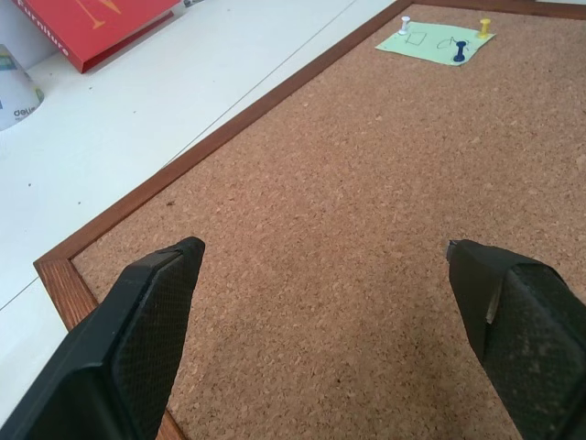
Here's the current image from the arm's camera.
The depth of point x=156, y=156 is 0.282 meters.
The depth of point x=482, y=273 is 0.079 meters.
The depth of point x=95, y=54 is 0.435 meters.
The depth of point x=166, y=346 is 0.077 meters.
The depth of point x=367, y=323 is 0.149 meters.
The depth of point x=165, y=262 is 0.081 meters.
